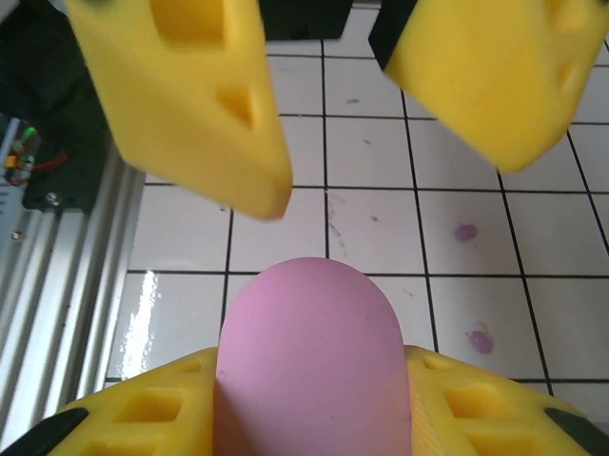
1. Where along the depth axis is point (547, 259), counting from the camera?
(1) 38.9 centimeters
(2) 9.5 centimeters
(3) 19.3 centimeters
1
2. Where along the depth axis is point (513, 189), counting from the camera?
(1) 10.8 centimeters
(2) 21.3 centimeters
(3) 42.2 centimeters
3
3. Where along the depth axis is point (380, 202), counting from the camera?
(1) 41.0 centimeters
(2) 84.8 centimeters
1
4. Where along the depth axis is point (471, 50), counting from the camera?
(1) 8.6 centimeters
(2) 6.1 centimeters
1
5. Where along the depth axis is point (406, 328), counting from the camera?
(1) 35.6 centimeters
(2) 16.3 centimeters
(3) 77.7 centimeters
1
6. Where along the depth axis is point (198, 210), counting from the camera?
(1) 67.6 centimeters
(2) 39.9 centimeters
2
